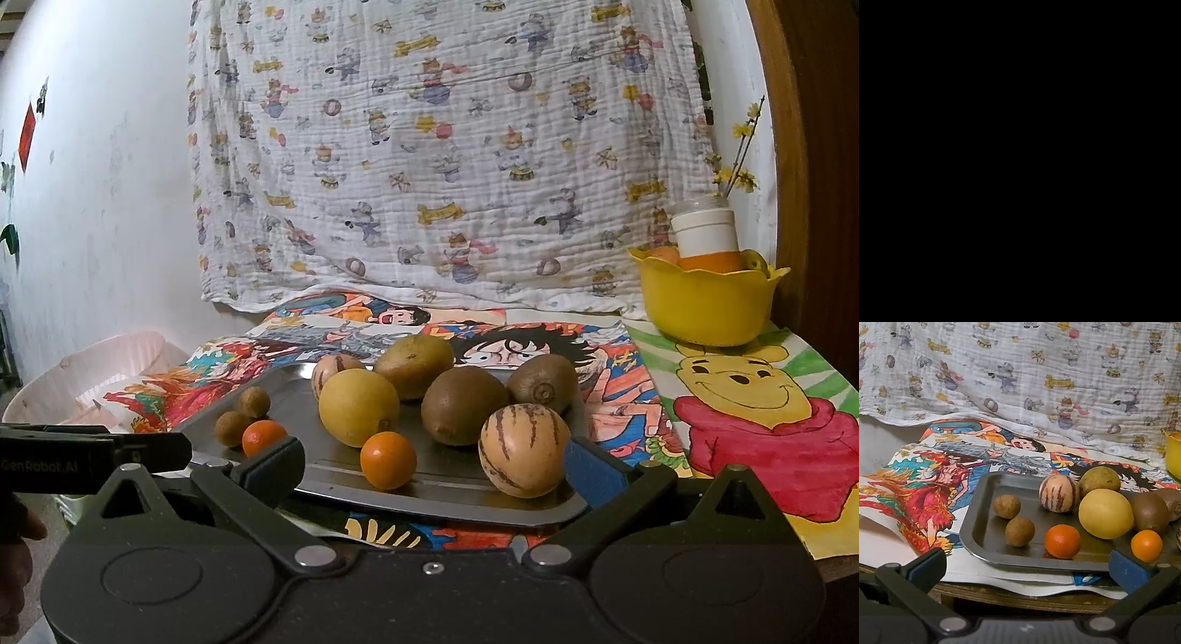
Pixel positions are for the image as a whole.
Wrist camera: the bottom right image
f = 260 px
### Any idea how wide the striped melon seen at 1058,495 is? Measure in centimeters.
about 5.1 cm

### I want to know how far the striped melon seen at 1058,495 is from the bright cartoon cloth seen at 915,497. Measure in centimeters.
about 17.4 cm

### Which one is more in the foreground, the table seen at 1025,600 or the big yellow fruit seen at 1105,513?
the table

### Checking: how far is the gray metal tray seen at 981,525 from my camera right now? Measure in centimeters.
about 25.5 cm

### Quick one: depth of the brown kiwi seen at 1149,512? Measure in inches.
about 11.2 in

